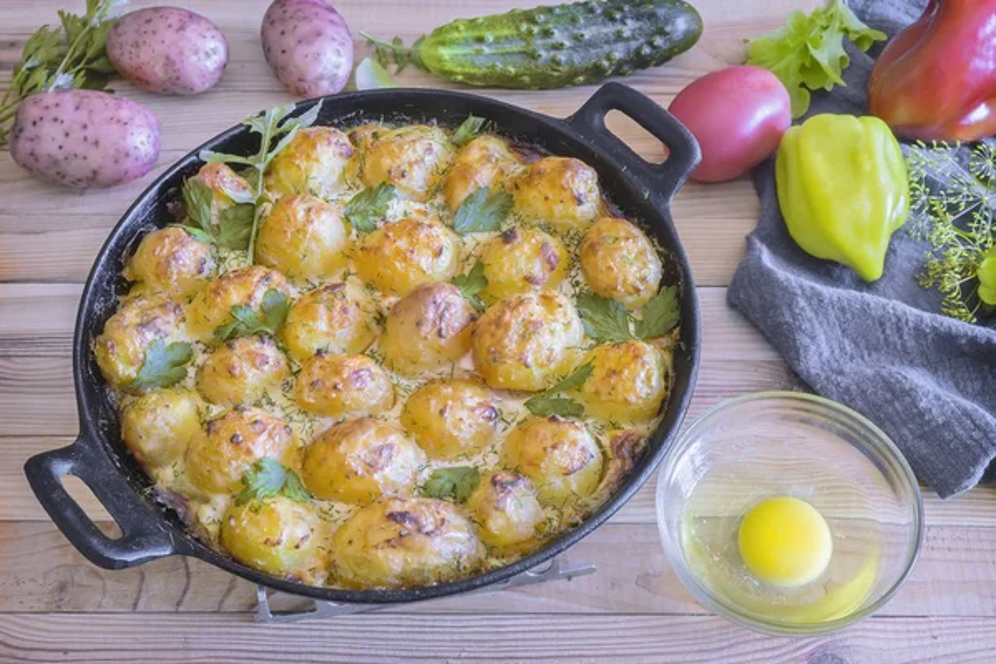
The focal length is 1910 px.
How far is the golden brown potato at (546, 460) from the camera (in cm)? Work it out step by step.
Endpoints: (501, 460), (603, 460)
Real size ~ 4.2 cm
Size in pixels = 603 - 501 = 102 px
Distance = focal length * real size / size in pixels = 1910 * 4.2 / 102 = 78.6 cm
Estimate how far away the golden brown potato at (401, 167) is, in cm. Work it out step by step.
Endpoints: (362, 159), (451, 159)
Real size ~ 4.1 cm
Size in pixels = 451 - 362 = 89 px
Distance = focal length * real size / size in pixels = 1910 * 4.1 / 89 = 88.0 cm
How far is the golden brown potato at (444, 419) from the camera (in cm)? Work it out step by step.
Endpoints: (401, 419), (498, 419)
Real size ~ 4.1 cm
Size in pixels = 498 - 401 = 97 px
Distance = focal length * real size / size in pixels = 1910 * 4.1 / 97 = 80.7 cm
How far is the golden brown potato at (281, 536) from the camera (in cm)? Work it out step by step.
Endpoints: (220, 540), (330, 540)
Real size ~ 4.5 cm
Size in pixels = 330 - 220 = 110 px
Distance = focal length * real size / size in pixels = 1910 * 4.5 / 110 = 78.1 cm
